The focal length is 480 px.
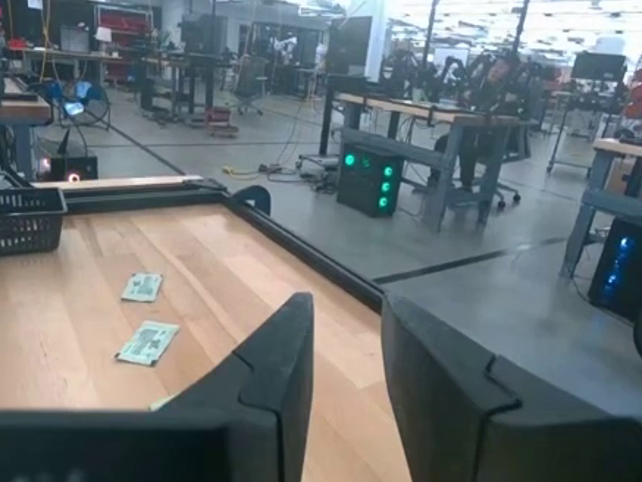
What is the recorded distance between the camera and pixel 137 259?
571 mm

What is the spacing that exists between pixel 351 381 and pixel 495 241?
3187 millimetres

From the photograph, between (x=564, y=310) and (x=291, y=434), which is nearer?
(x=291, y=434)

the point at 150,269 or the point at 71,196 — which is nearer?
the point at 150,269

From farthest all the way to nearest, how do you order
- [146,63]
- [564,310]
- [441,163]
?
[146,63], [441,163], [564,310]

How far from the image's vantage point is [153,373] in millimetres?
378

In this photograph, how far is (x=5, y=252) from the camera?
1.737 feet

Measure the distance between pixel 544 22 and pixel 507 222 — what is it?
1.808m

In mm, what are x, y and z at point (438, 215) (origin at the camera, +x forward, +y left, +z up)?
(3457, -838, 186)

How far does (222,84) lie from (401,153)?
7.272 feet

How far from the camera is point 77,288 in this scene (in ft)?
1.604

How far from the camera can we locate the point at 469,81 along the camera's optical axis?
3209 mm

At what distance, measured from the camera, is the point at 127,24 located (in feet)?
13.699

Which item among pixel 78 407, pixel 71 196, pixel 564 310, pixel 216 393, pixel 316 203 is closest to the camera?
pixel 216 393

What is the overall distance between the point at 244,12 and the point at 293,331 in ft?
16.269

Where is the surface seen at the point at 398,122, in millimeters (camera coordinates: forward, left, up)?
(3785, -610, 935)

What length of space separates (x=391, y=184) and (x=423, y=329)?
3.503m

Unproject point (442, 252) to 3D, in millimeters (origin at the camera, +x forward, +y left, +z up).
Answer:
(3058, -768, -69)

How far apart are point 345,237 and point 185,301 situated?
2.606 meters

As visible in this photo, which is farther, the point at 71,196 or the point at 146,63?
the point at 146,63

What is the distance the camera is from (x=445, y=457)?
2.85 inches

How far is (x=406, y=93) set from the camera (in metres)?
3.278

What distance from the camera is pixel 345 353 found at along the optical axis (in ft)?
1.454
